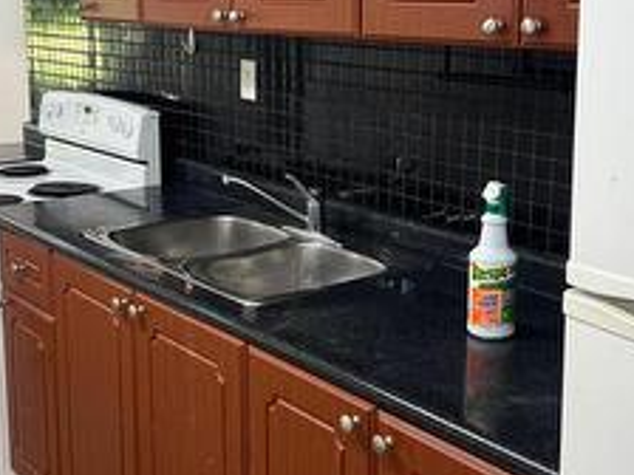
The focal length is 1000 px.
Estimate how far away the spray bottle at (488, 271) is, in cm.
177.3
